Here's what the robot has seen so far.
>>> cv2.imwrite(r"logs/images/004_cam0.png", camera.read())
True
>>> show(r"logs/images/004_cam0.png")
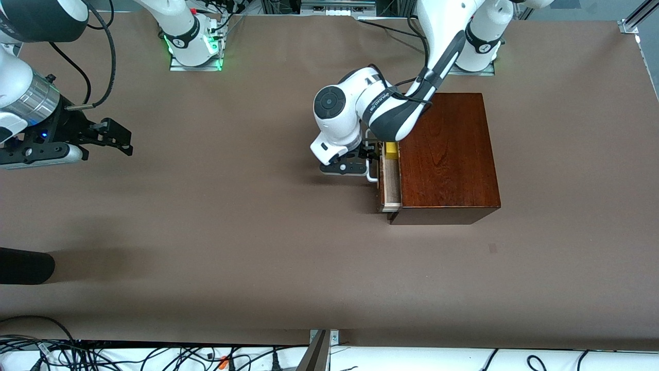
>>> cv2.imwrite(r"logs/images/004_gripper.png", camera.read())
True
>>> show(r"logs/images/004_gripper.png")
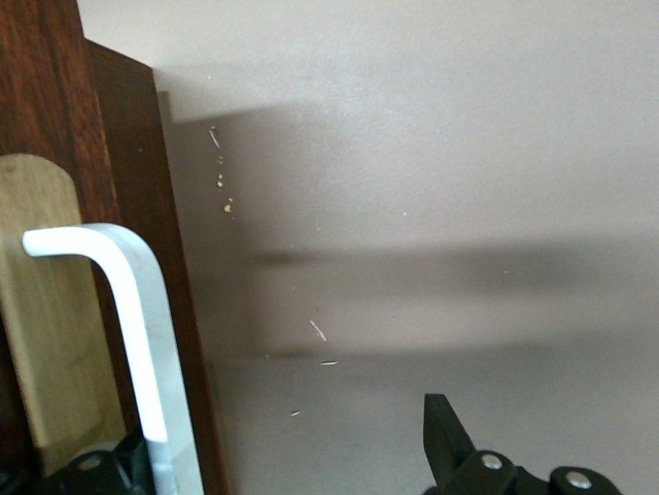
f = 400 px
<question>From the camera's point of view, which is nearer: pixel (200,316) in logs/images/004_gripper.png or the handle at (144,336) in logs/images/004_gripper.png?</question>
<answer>The handle at (144,336) in logs/images/004_gripper.png</answer>
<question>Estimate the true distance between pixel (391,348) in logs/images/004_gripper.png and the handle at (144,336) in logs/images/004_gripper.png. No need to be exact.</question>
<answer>18 cm</answer>
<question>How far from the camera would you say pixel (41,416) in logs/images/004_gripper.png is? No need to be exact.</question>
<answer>12 cm</answer>
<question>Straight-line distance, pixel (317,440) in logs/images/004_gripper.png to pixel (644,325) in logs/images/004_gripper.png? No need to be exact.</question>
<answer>22 cm</answer>
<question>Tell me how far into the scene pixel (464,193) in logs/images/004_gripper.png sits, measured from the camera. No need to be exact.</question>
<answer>23 cm</answer>
